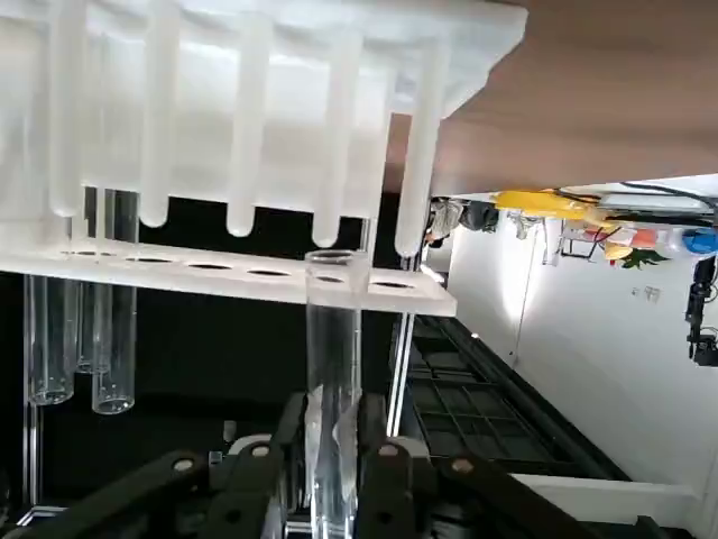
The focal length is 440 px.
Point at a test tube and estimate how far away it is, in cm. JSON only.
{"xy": [338, 274], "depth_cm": 13.7}
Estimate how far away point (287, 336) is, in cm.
142.4
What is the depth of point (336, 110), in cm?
13.8
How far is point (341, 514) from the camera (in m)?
0.143
